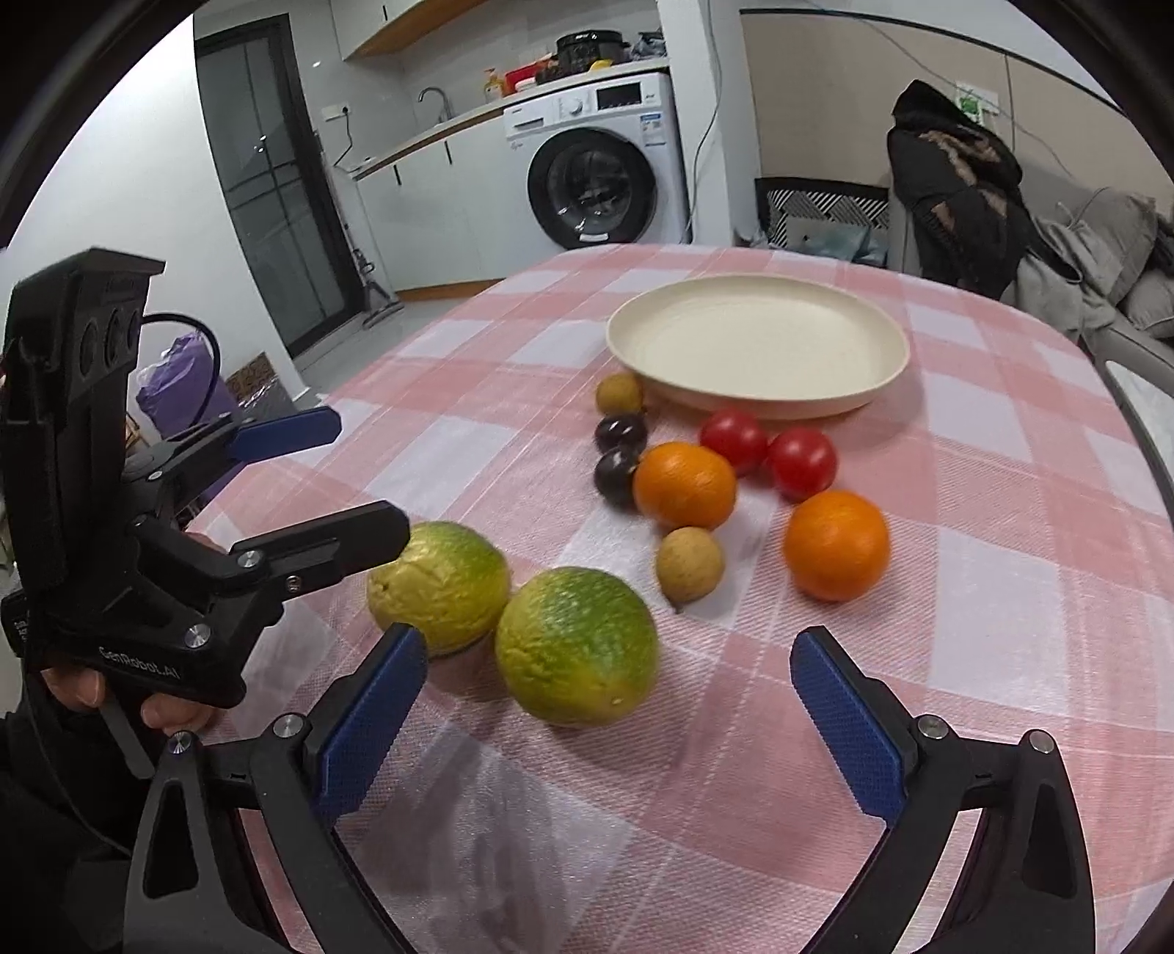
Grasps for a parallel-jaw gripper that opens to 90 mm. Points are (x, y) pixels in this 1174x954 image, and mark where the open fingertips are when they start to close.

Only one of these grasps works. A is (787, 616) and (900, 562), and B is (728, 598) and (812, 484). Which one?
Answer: A

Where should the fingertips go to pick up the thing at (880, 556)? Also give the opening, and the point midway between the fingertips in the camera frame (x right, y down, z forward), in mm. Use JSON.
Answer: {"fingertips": [[756, 538], [904, 594]], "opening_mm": 62, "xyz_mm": [82, 21, 150]}

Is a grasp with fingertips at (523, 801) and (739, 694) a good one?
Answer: No

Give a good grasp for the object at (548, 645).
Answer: [[489, 715], [685, 619]]

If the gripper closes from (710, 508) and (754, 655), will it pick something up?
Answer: No

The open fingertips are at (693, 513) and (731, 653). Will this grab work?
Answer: Yes

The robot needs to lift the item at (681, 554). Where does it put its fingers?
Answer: [[652, 553], [734, 605]]

